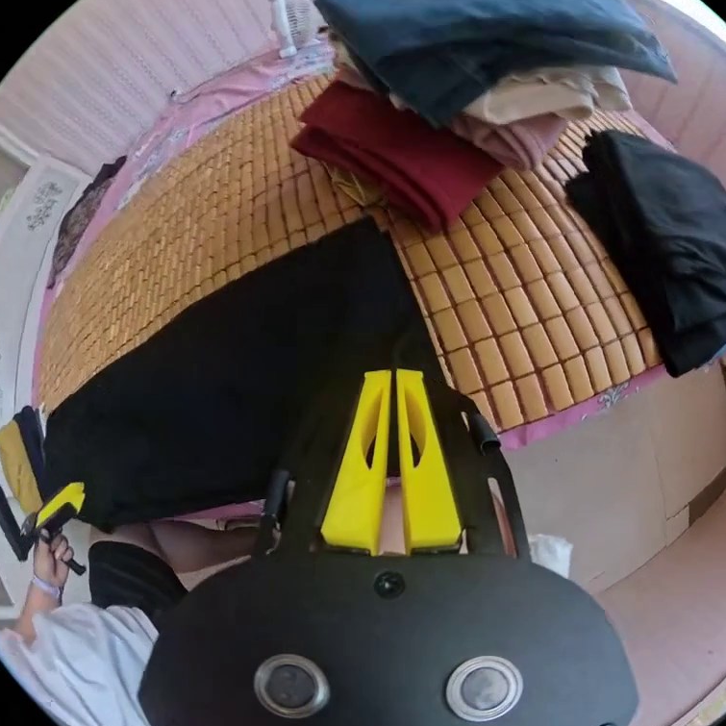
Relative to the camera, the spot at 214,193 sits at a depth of 0.423 m.
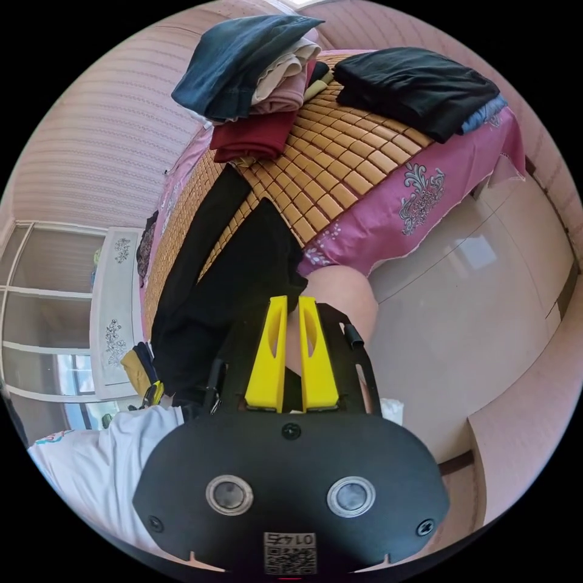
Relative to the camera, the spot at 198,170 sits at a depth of 0.624 m.
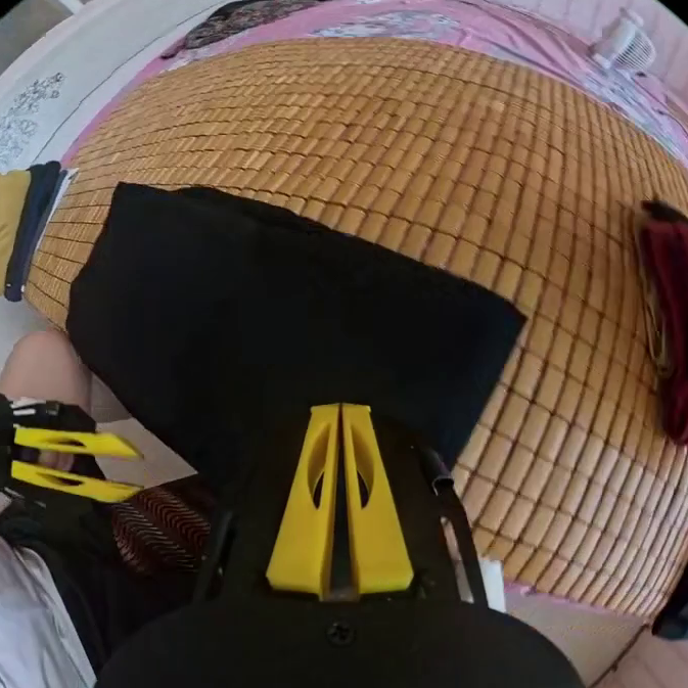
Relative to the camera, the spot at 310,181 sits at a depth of 0.344 m.
